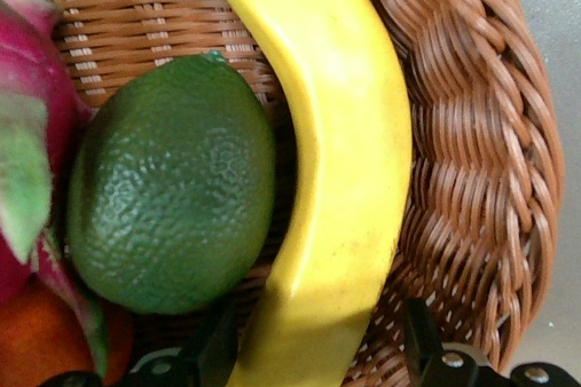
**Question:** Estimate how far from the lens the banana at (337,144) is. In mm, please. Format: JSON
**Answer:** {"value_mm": 134}

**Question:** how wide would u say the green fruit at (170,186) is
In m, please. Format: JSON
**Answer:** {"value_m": 0.06}

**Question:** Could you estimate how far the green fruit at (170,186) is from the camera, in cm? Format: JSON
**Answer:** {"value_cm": 12}

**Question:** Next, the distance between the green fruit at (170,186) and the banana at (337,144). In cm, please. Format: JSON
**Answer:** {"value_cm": 5}

